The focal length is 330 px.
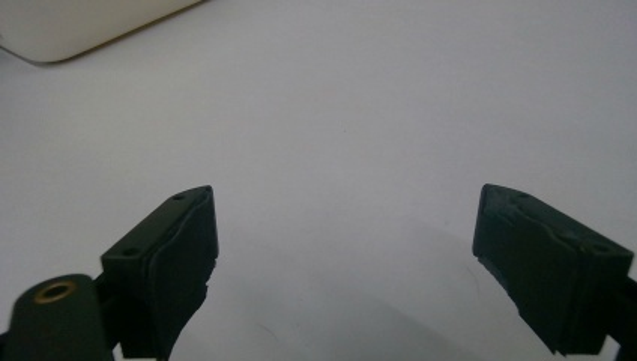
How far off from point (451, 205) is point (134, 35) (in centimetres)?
34.8

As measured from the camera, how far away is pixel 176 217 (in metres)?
0.076

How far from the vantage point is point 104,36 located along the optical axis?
31.1 cm

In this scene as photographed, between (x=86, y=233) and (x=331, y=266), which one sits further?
(x=86, y=233)

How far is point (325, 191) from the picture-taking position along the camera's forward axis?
168 millimetres

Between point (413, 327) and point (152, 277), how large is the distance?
95mm

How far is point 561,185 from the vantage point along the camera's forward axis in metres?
0.161

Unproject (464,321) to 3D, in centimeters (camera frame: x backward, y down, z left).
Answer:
(-12.0, 5.2, -5.4)

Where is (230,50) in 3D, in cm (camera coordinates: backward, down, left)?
(-29.2, -11.6, 7.8)

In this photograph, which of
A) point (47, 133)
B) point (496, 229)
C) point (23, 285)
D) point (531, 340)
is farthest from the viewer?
point (47, 133)

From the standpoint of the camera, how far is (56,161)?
7.94 inches

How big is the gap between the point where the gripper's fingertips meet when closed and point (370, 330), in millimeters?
51

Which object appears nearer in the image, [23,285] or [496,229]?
[496,229]

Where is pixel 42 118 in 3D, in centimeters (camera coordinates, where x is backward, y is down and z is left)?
(-23.7, -4.6, 20.1)

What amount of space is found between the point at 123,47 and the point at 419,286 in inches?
13.44

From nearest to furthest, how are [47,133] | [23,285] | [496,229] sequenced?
[496,229] < [23,285] < [47,133]

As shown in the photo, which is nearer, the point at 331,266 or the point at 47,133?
the point at 331,266

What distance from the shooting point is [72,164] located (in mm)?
198

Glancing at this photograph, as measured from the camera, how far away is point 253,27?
1.065 ft

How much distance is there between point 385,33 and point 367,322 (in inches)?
10.10

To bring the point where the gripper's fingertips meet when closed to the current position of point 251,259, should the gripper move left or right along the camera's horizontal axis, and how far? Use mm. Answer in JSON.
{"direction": "left", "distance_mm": 38}

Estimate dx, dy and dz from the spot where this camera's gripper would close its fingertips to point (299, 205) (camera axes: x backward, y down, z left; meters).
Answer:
(-0.051, 0.006, 0.018)

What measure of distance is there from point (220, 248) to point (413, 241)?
8.7cm

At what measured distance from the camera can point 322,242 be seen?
0.485 feet

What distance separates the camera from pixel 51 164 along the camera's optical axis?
0.200 meters

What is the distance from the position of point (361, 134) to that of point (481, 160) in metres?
0.068

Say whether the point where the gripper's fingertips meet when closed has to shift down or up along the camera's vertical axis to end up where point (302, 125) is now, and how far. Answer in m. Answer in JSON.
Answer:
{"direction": "up", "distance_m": 0.041}
